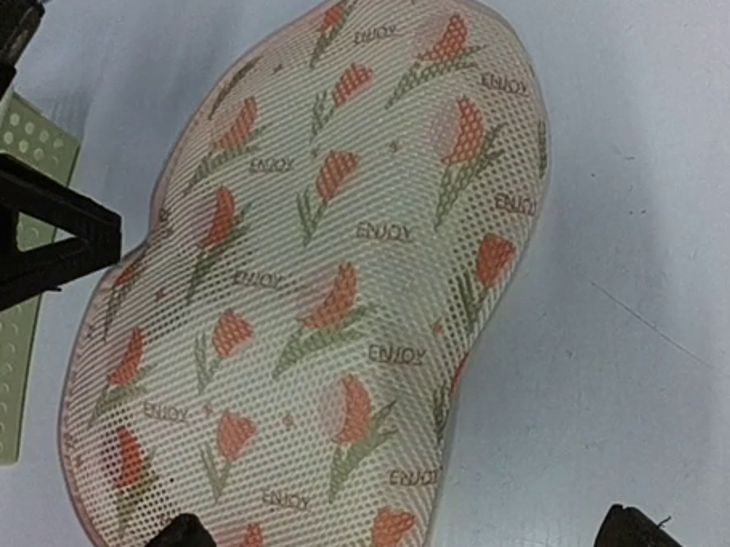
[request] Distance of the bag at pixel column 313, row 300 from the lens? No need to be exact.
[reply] 210 mm
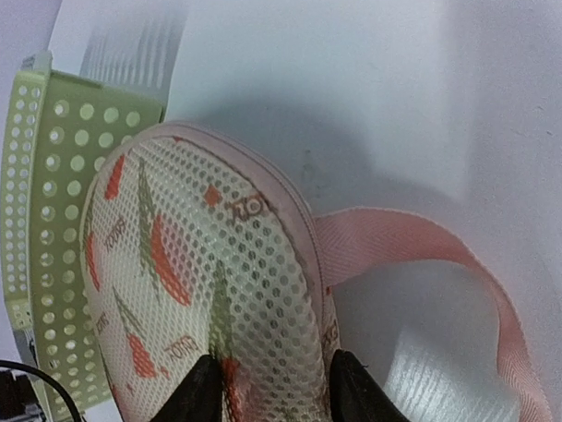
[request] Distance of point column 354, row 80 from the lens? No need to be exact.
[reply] 119 mm
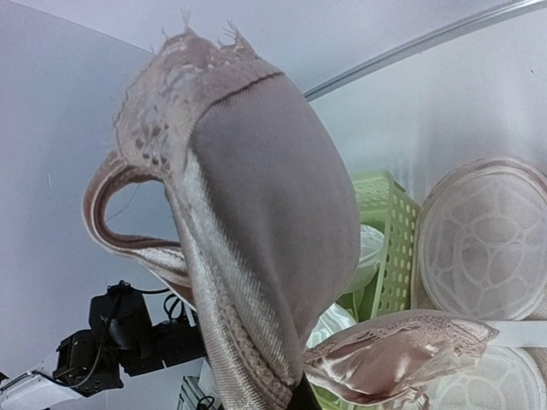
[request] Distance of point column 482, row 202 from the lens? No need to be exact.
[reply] 226 mm
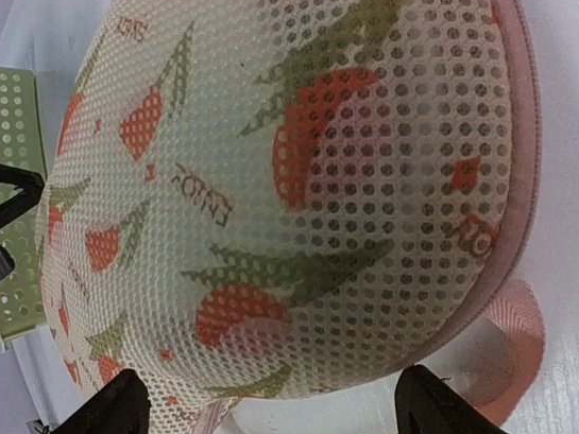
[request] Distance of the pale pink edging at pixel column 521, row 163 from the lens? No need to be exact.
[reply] 52 mm
